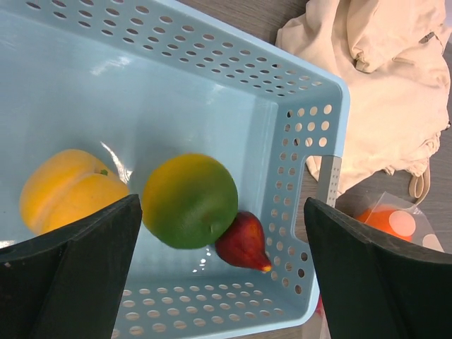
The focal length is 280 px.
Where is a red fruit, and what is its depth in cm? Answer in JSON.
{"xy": [241, 246], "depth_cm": 24.5}
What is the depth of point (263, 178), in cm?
29.9
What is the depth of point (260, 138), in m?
0.294
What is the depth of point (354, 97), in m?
0.288
